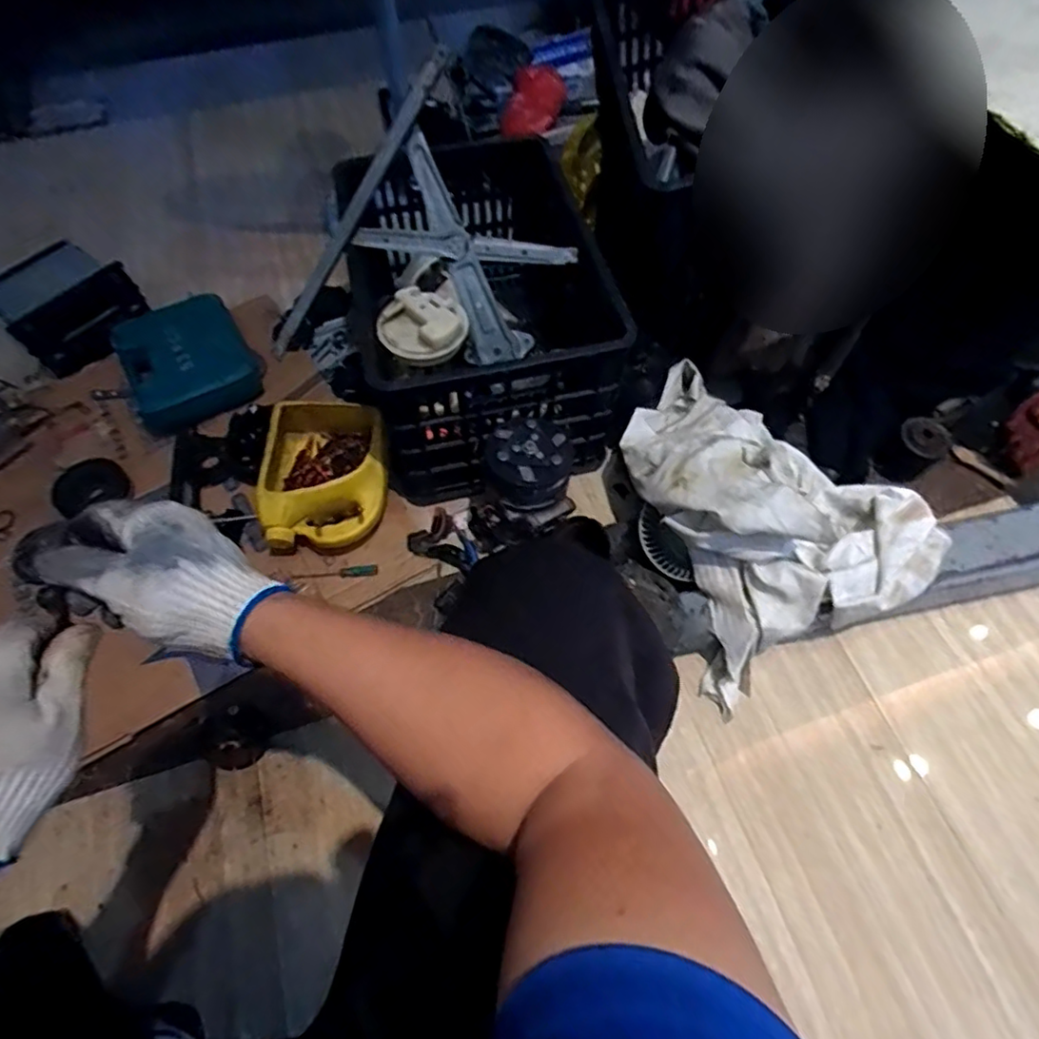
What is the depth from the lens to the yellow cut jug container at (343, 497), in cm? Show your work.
Edge pixels: (321, 401), (321, 552)
Actual span across the line of sight ~ 22.7 cm
Span in the image = 552 - 401 = 151 px
Focal length ~ 610 px
Depth = focal length * actual span / span in the image = 610 * 22.7 / 151 = 91.7 cm
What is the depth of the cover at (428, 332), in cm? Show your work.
Edge pixels: (376, 326), (469, 326)
Actual span across the line of sight ~ 12.7 cm
Span in the image = 469 - 376 = 93 px
Depth = focal length * actual span / span in the image = 610 * 12.7 / 93 = 83.3 cm
